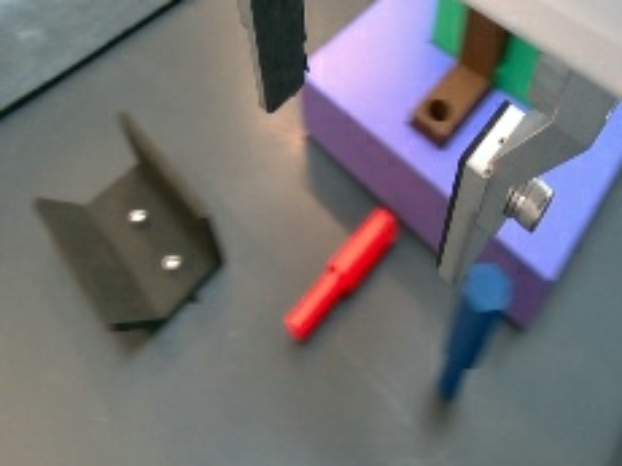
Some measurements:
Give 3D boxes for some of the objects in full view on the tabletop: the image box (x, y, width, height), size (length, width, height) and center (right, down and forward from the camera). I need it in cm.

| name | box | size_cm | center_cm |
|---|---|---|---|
| red plastic peg | [283, 207, 116, 132] | [10.0, 2.1, 2.2] | [2.4, 2.9, 31.0] |
| black metal bracket | [35, 116, 188, 215] | [11.9, 8.5, 4.8] | [-14.0, 0.2, 33.0] |

